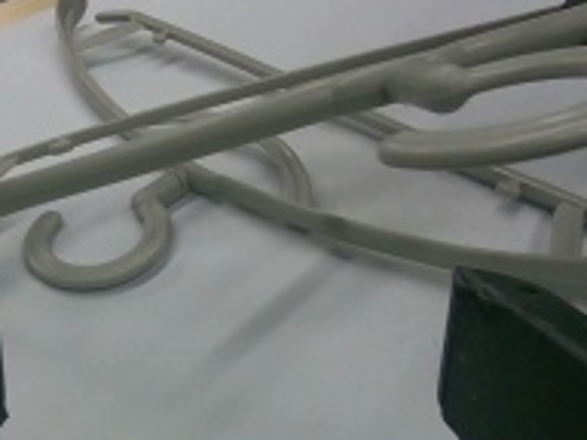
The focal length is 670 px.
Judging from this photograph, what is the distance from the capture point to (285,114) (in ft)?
0.650

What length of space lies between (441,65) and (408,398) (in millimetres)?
108

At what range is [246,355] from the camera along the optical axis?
0.789ft

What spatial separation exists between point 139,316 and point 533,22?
168mm

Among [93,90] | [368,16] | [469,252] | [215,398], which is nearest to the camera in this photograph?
[215,398]

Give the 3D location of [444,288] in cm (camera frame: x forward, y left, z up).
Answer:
(27.7, -5.8, -2.8)

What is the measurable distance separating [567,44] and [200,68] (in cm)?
24.1

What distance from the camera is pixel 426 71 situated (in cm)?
20.4

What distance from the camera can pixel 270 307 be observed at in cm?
26.1

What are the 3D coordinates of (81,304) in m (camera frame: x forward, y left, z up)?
(0.254, 0.085, -0.033)

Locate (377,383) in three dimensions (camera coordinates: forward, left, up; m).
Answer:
(0.236, -0.028, -0.057)

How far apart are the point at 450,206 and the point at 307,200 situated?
0.219ft

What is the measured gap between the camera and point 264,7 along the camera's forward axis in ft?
1.641

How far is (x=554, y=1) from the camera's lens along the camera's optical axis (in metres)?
0.506

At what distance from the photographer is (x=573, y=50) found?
213mm

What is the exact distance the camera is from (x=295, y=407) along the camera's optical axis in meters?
0.224

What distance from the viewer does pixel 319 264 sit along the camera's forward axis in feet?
0.928

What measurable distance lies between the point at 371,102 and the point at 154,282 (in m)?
0.116

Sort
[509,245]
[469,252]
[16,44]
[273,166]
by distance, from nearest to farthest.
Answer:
[469,252]
[509,245]
[273,166]
[16,44]

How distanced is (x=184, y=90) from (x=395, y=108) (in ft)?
0.399

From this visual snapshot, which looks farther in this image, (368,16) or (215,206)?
(368,16)

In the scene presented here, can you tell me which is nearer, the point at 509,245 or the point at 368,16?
the point at 509,245

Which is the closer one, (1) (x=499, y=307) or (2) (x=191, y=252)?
(1) (x=499, y=307)
